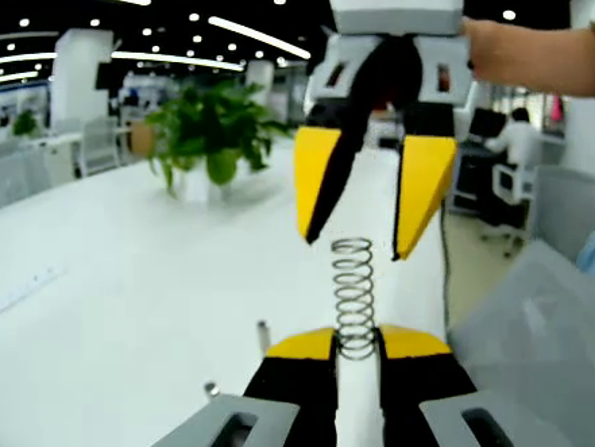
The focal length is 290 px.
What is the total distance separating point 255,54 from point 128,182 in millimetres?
5717

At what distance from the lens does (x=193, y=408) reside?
21.7cm

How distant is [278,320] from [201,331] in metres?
0.10

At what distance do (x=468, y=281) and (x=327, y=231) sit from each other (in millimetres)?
1571

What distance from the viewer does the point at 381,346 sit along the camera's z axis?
0.298ft

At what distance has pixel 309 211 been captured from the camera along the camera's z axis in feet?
0.37

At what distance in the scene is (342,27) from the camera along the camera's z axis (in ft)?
0.47

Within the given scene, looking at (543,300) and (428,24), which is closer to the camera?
(428,24)

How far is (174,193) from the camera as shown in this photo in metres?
0.71

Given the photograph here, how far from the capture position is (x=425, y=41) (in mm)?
125

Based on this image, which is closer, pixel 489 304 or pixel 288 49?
pixel 489 304

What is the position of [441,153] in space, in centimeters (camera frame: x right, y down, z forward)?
(5.4, -2.6, 9.7)

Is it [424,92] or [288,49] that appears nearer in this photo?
[424,92]

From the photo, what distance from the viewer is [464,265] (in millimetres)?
1861

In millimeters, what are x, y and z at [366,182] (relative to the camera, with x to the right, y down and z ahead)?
(232, -136, 941)

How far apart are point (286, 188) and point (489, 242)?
7.212ft

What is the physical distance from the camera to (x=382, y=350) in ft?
0.29

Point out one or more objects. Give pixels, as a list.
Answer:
- spring (354, 293)
